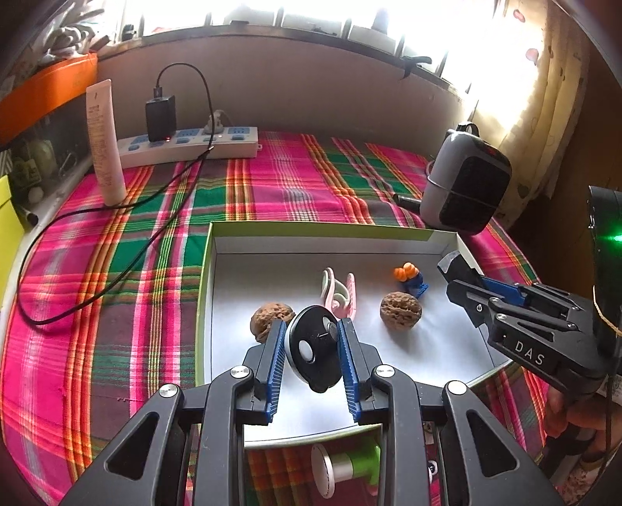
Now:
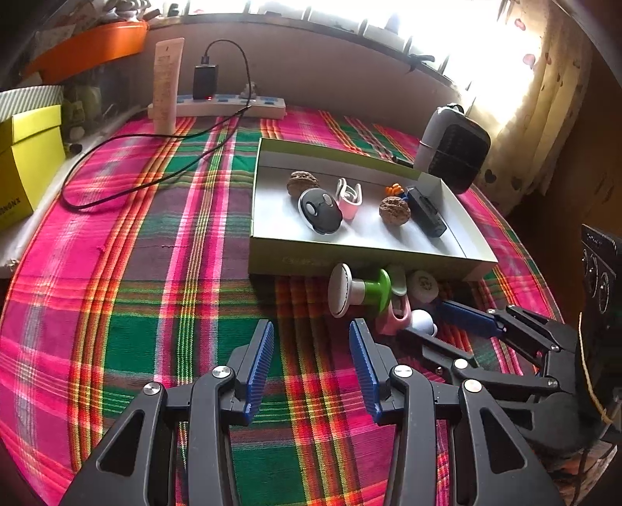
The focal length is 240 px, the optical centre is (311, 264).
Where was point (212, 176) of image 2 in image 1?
[160, 280]
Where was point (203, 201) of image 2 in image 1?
[152, 326]
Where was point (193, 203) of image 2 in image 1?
[140, 330]
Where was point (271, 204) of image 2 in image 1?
[233, 329]
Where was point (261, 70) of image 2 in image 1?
[230, 91]
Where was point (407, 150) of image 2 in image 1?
[409, 177]
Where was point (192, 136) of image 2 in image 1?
[143, 202]
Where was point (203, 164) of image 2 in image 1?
[151, 255]
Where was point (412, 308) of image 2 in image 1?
hidden
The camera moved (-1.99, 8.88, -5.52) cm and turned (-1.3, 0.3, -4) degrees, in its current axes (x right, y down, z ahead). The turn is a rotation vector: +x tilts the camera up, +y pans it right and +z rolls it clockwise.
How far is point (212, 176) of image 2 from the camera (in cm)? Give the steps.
Same point in image 1: (160, 280)
Lens distortion: too large to triangulate
Depth ≈ 21.6 cm
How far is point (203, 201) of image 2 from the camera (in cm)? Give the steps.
Same point in image 1: (152, 326)
Lens distortion: too large to triangulate
Depth ≈ 19.4 cm
